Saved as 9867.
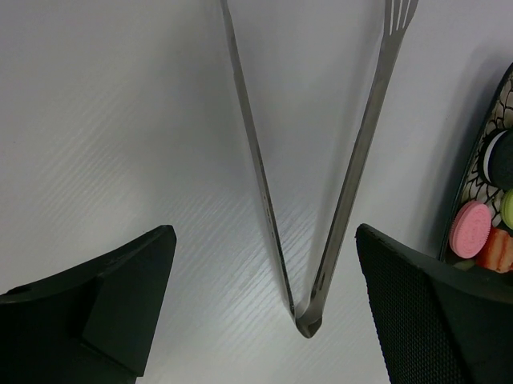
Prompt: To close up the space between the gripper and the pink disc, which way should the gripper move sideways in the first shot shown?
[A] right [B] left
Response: A

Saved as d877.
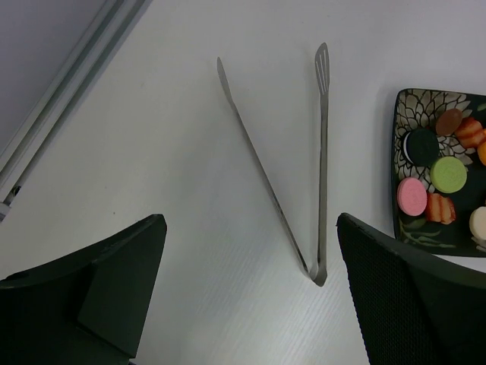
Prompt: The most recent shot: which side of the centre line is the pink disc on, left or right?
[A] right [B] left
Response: A

